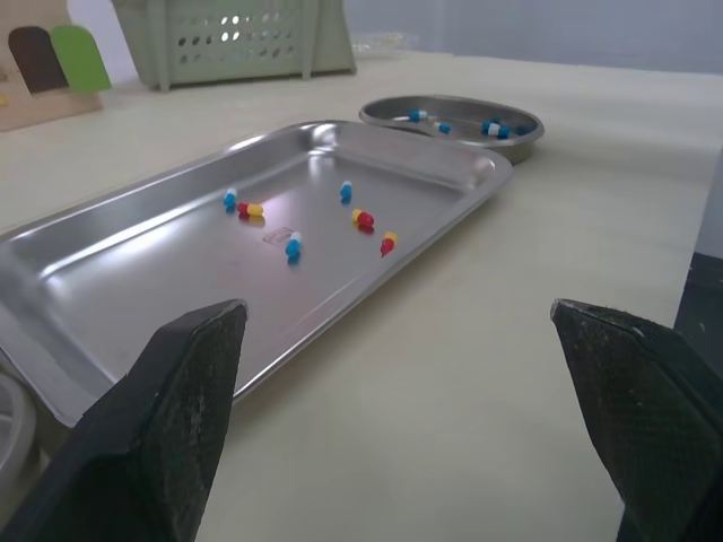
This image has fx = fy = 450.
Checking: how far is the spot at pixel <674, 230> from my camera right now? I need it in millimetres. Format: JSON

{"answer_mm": 287}

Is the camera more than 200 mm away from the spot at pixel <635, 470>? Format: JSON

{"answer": false}

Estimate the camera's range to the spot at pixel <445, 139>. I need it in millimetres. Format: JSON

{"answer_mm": 345}

